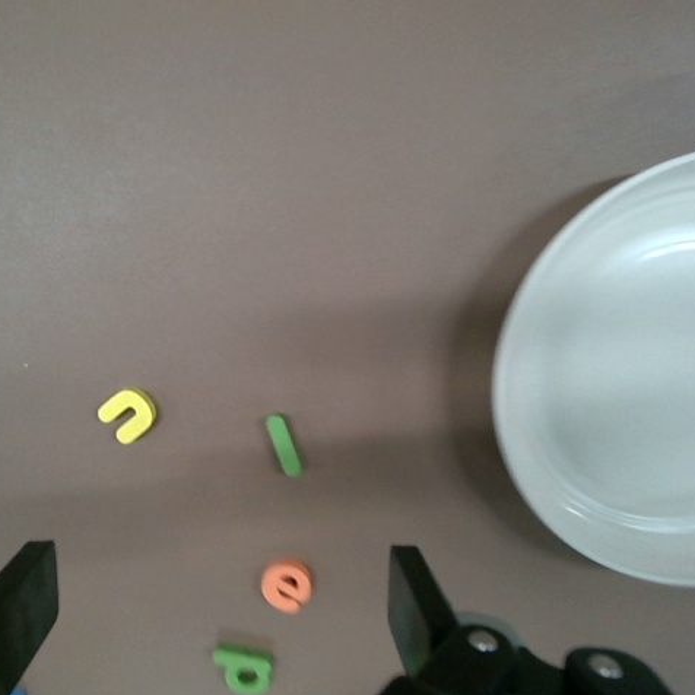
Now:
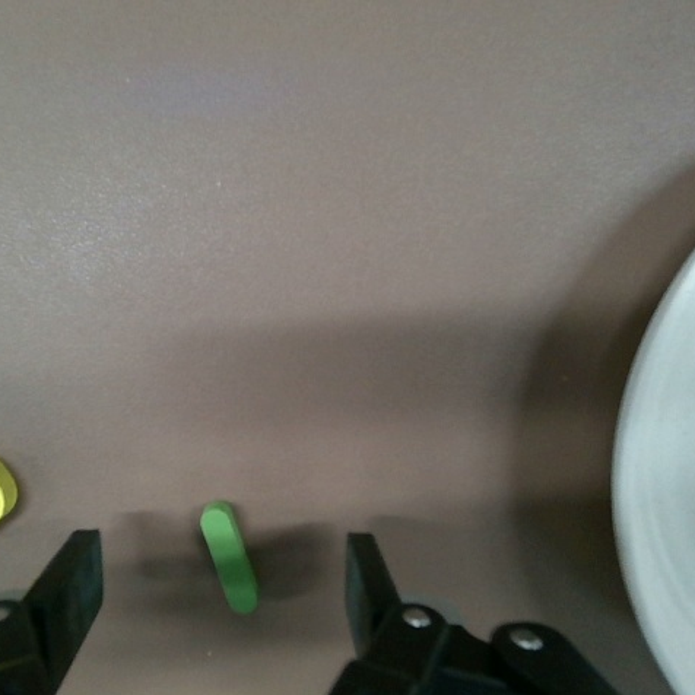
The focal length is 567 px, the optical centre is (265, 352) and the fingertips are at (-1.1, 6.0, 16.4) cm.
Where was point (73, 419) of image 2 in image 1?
[188, 367]
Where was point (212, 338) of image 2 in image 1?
[271, 317]
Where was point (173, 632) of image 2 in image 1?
[250, 490]
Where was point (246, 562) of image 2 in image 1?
[294, 447]
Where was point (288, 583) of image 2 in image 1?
[320, 459]
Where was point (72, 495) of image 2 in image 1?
[188, 412]
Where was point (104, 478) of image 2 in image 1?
[207, 401]
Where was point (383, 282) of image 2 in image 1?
[370, 283]
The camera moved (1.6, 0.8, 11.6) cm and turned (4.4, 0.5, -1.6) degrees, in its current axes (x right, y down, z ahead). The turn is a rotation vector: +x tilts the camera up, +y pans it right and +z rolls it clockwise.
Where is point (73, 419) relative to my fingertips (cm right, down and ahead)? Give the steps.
Same point in image 1: (188, 367)
Lens distortion: small
Corrected for the turn = (188, 367) rotated by (-4.4, -0.5, 1.6) degrees = (182, 409)
Disparity in x = 182 - 73 = 109 px
Pixels from centre = 182 - 265 = -83 px
Depth = (focal length × move right - pixels from centre × move ahead) / disparity = (567 × 1.6 - (-83) × 11.6) / 109 = (907.2 - (-962.8)) / 109 = 1870 / 109 = 17.2 cm
Right of the camera = (x - centre x) × depth / focal length = (73 - 265) × 17.2 / 567 = -5.8 cm
Down from the camera = (y - centre y) × depth / focal length = (419 - 352) × 17.2 / 567 = 2.0 cm
Offset = (right, down, depth) - fingertips = (-5.8, 2.0, 17.2) - (-1.1, 6.0, 16.4) = (-4.7, -4.0, 0.8) cm
Between the fingers? no
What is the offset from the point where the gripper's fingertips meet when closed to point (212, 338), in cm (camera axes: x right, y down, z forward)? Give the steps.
Same point in image 1: (271, 317)
Lens distortion: small
Corrected for the turn = (271, 317) rotated by (-4.4, -0.5, 1.6) degrees = (266, 361)
Disparity in x = 266 - 212 = 54 px
Pixels from centre = 266 - 265 = 1 px
Depth = (focal length × move right - pixels from centre × move ahead) / disparity = (567 × 1.6 - 1 × 11.6) / 54 = (907.2 - 11.6) / 54 = 895.6 / 54 = 16.6 cm
Right of the camera = (x - centre x) × depth / focal length = (212 - 265) × 16.6 / 567 = -1.6 cm
Down from the camera = (y - centre y) × depth / focal length = (338 - 352) × 16.6 / 567 = -0.4 cm
Offset = (right, down, depth) - fingertips = (-1.6, -0.4, 16.6) - (-1.1, 6.0, 16.4) = (-0.5, -6.4, 0.2) cm
Between the fingers? no
